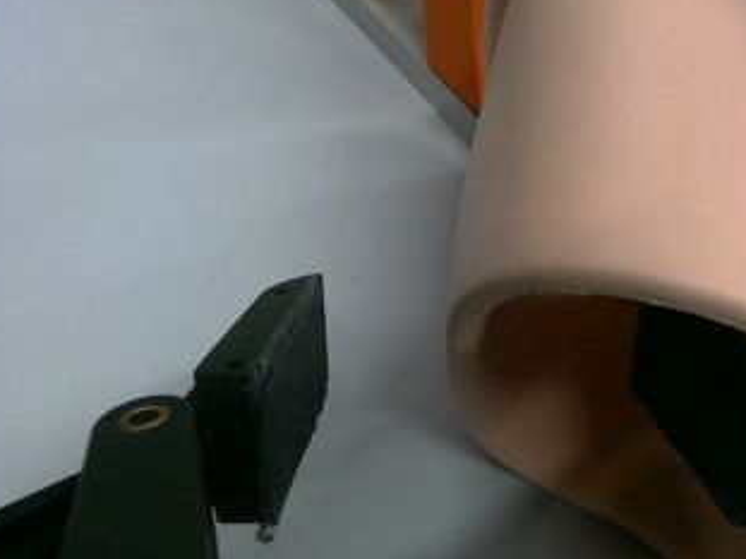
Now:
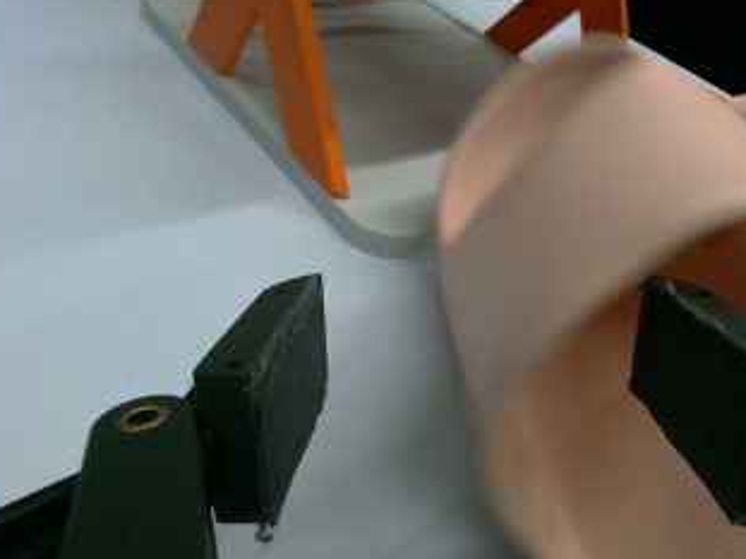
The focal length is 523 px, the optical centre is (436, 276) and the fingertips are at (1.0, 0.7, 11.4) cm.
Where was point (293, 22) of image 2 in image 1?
out of view
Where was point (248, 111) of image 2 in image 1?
[381, 23]
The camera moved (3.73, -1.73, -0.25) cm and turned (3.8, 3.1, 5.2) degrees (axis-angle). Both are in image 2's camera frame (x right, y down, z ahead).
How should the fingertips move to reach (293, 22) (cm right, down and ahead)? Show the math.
Match in image 1: out of view, so can't triangulate
Estimated depth ≈ 19.5 cm
Right of the camera = (x - centre x) · depth / focal length = (293 - 436) · 19.5 / 523 = -5.3 cm
Down from the camera = (y - centre y) · depth / focal length = (22 - 276) · 19.5 / 523 = -9.5 cm
Offset = (right, down, depth) - fingertips = (-5.3, -9.5, 19.5) - (1.0, 0.7, 11.4) = (-6.3, -10.2, 8.1) cm
If I closed now, would that point be between the fingertips? no
